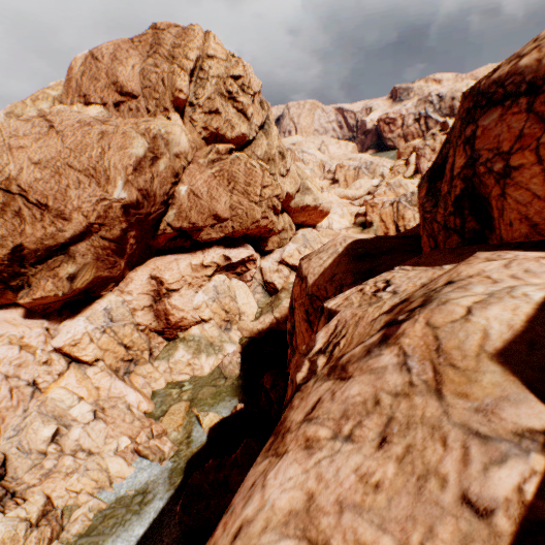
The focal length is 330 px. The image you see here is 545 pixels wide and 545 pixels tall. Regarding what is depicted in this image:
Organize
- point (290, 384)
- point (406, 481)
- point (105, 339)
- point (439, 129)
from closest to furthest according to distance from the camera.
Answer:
point (406, 481) < point (290, 384) < point (105, 339) < point (439, 129)

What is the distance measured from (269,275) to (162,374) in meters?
17.6

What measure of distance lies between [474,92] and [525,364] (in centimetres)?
1037

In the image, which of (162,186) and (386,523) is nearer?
(386,523)

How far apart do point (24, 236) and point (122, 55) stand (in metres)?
23.2

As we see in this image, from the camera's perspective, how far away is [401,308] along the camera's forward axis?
803 centimetres

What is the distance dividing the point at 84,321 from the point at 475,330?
3238 cm

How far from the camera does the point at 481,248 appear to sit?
34.3 feet

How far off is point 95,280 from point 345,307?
26689 mm

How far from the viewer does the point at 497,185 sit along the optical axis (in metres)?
9.72

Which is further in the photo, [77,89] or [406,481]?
[77,89]

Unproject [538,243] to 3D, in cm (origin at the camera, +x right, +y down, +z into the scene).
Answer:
(706, -77, 873)

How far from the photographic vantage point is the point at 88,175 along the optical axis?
87.1 feet

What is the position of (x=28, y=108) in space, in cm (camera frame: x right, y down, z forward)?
(-2620, -1750, 3626)

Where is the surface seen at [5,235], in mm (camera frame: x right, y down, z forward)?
(-19923, -2695, 24956)

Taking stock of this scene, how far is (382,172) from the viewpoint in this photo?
77.7 meters

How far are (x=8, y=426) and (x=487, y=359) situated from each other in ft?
107

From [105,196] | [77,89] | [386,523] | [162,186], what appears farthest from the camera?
[77,89]

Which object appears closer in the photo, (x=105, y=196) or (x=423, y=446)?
(x=423, y=446)

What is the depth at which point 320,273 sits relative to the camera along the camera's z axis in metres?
21.2

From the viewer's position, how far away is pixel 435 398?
5.04 meters

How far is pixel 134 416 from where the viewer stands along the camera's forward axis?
89.1ft

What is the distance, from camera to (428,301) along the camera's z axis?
7030 mm
